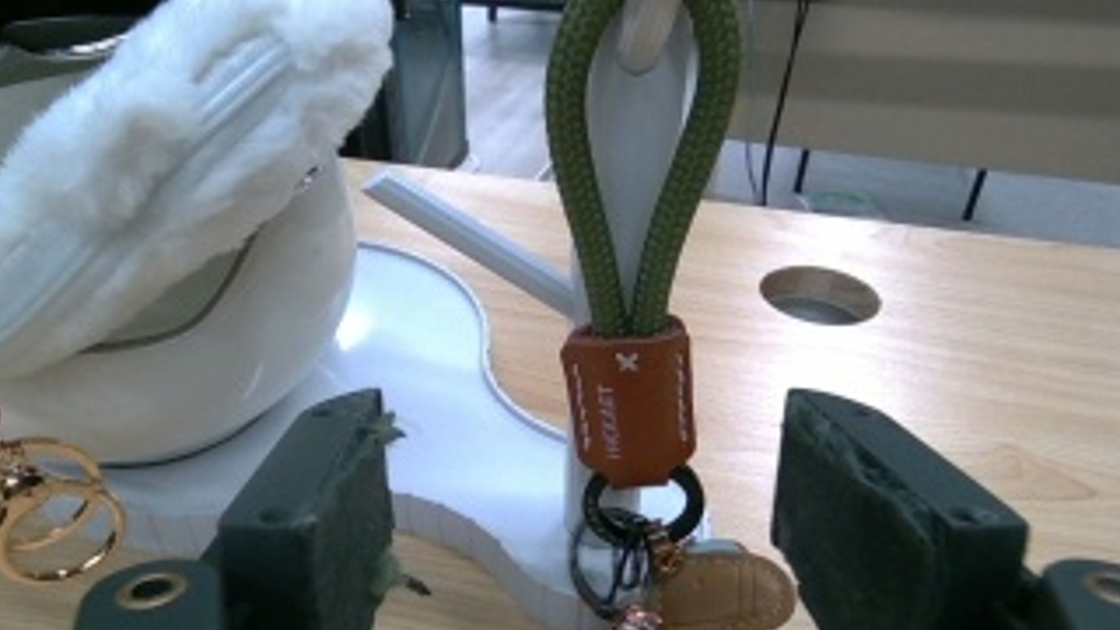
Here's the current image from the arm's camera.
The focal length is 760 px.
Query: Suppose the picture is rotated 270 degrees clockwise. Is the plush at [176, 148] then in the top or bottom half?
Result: Bottom
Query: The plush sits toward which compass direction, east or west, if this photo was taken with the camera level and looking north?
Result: West
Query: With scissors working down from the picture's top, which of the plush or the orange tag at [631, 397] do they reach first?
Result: The plush
